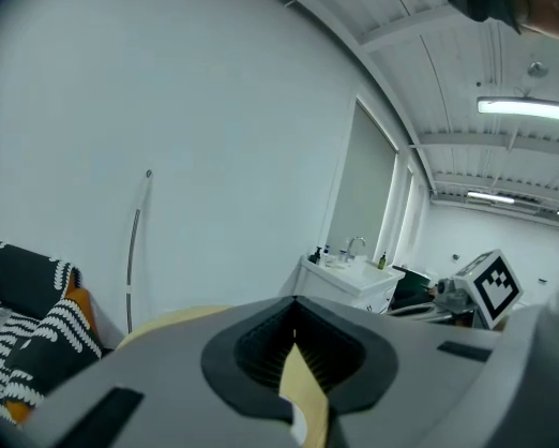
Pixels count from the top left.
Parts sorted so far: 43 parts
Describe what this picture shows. A tilted wide-angle view of a white room shows a gripper in the foreground, a chair with a black and white patterned cloth on the left, and a white sink with a faucet and bottles by the far wall.
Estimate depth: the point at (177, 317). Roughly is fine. 437 mm
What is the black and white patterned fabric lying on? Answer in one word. Chair
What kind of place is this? A white-walled indoor room
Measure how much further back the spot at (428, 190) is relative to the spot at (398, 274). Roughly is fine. 1989 mm
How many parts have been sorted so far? So far, 43 parts have been sorted.
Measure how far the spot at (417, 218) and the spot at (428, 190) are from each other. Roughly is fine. 1111 mm
